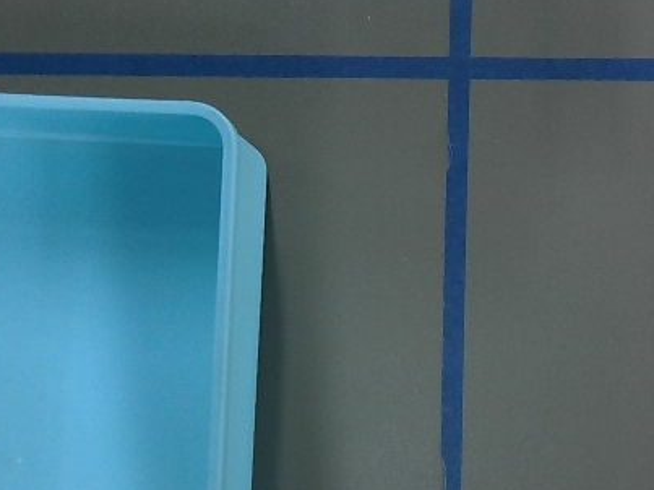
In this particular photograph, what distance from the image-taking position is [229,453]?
0.948 feet

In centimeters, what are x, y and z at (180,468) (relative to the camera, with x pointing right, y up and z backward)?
(-6.9, -10.6, -36.9)

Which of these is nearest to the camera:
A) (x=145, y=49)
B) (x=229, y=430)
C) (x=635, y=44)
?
(x=229, y=430)

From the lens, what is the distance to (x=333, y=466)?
36.5 centimetres

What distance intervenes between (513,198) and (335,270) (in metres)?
0.091

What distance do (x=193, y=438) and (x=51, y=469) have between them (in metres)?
0.070

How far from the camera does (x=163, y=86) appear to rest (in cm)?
36.0

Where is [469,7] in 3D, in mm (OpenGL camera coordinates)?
(67, 111, -343)

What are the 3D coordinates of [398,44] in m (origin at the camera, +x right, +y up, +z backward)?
(0.033, 0.094, -0.348)

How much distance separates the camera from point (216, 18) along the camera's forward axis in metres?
0.355

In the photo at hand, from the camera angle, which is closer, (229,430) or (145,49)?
(229,430)

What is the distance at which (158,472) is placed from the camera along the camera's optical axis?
37.1 centimetres

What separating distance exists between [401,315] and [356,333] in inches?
0.92

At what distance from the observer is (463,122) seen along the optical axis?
347 millimetres

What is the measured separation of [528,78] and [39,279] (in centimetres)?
25.0

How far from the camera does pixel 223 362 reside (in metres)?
0.263

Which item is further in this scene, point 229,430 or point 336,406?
point 336,406

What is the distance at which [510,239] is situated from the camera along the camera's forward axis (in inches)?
13.74

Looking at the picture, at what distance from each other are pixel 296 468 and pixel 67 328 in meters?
0.128

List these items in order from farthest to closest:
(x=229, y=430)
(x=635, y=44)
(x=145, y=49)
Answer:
(x=145, y=49), (x=635, y=44), (x=229, y=430)

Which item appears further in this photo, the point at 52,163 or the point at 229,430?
the point at 52,163

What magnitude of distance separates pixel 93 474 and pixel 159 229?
0.400 ft

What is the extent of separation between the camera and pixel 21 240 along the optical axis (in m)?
0.370
